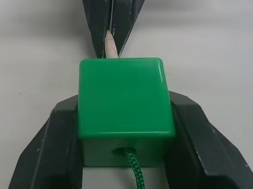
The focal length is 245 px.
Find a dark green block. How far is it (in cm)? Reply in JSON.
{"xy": [125, 106], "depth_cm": 7.3}
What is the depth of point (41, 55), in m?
0.120
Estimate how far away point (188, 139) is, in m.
0.064
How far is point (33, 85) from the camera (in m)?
0.108
